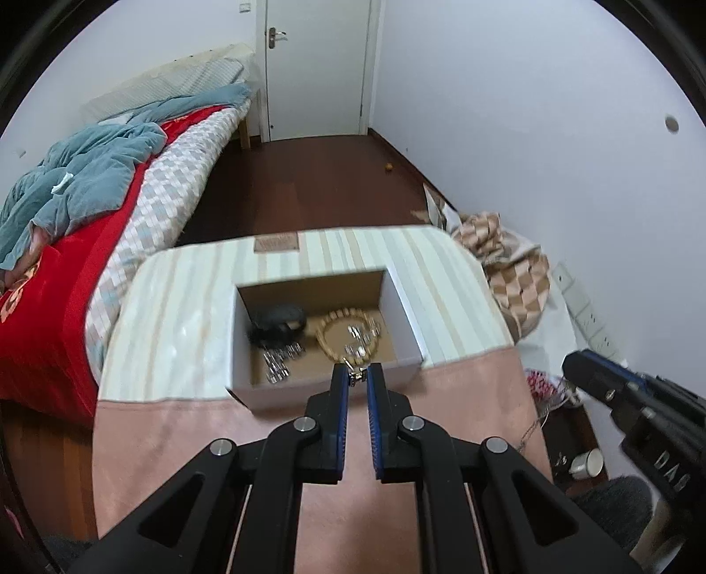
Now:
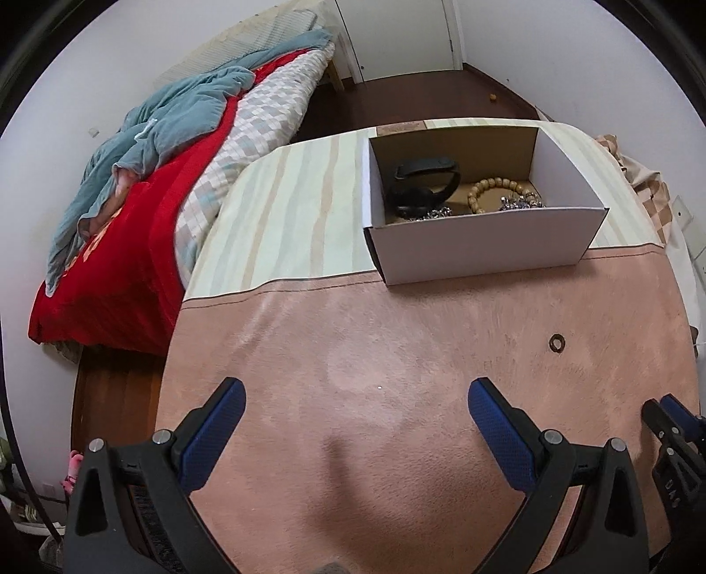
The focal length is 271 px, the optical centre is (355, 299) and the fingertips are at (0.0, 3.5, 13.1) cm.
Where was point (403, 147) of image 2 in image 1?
[265, 293]
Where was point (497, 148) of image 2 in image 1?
[347, 287]
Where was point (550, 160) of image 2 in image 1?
[391, 299]
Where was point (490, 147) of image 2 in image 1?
[340, 288]
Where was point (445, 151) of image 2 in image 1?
[300, 294]
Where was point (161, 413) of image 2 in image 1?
[97, 493]
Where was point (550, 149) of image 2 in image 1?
[392, 289]
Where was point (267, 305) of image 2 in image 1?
[166, 418]
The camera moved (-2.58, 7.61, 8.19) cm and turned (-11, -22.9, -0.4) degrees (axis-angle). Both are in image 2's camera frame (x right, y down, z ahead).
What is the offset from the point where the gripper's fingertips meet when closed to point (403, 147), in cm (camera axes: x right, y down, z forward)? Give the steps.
Match in image 1: (265, 293)
Lens distortion: too large to triangulate
Estimated depth: about 22.3 cm
Right of the camera: about 4.5 cm
Down from the camera: about -14.3 cm
From the fingertips = (right, down, depth) - fingertips = (4.5, -14.3, 22.3) - (0.0, 3.5, 13.1) = (4.5, -17.8, 9.2) cm
Between the fingers? no
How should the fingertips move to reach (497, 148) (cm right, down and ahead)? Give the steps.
Match in image 1: (347, 287)
Lens distortion: too large to triangulate
Estimated depth: about 21.0 cm
Right of the camera: about 14.1 cm
Down from the camera: about -15.0 cm
From the fingertips = (right, down, depth) - fingertips = (14.1, -15.0, 21.0) - (0.0, 3.5, 13.1) = (14.1, -18.5, 7.9) cm
Between the fingers? no
